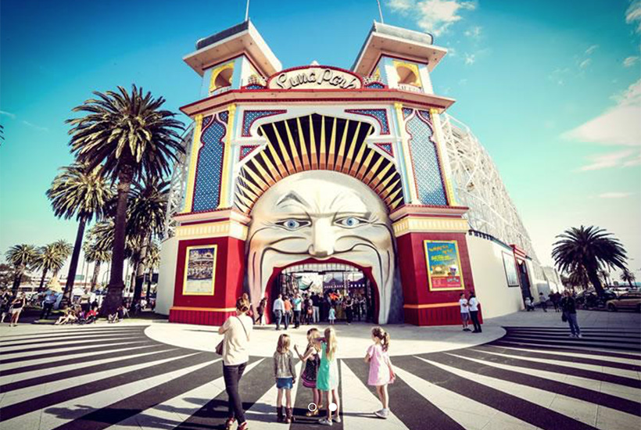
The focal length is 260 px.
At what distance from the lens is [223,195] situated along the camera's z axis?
14594mm

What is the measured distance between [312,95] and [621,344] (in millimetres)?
16480

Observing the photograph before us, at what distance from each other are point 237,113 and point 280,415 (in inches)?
620

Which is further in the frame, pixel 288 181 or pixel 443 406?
pixel 288 181

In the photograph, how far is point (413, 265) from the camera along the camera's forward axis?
13.6 m

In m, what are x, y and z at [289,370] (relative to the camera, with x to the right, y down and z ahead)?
(-0.46, 2.31, 3.93)

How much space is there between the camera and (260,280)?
47.8 feet

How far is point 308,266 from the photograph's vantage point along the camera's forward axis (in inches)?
1003

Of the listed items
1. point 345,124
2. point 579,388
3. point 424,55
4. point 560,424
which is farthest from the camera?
point 424,55

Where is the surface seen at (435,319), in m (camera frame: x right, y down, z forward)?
(5.64, 5.10, 12.95)

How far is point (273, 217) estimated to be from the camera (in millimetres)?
14711

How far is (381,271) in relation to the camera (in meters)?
14.4

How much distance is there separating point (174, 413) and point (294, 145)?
14.1 metres

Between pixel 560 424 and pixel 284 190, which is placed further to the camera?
pixel 284 190

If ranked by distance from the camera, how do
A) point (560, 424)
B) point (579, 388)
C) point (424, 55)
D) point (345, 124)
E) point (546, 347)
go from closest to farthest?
1. point (560, 424)
2. point (579, 388)
3. point (546, 347)
4. point (345, 124)
5. point (424, 55)

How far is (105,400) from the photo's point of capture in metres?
4.41

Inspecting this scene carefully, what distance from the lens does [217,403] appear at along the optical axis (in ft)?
14.3

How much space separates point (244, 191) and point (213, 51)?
458 inches

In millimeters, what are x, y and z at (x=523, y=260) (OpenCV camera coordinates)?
(19475, 4390, 25422)

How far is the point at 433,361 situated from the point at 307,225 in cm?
910

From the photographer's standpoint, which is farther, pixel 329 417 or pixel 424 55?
pixel 424 55

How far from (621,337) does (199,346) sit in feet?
46.5

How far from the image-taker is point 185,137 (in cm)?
2475
